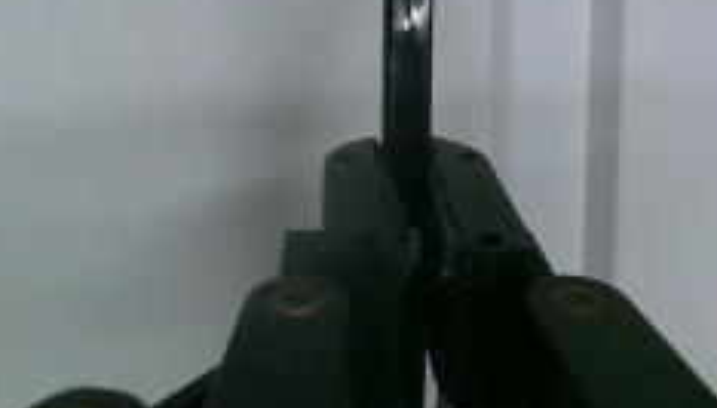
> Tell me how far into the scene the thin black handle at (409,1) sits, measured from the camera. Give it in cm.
Approximately 9.4 cm.
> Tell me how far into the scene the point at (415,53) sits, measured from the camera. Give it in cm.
Approximately 9.6 cm.
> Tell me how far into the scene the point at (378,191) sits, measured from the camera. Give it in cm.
Approximately 9.4 cm.
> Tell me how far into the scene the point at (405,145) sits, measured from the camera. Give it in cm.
Approximately 10.1 cm.
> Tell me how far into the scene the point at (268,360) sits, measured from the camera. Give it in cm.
Approximately 6.5 cm.
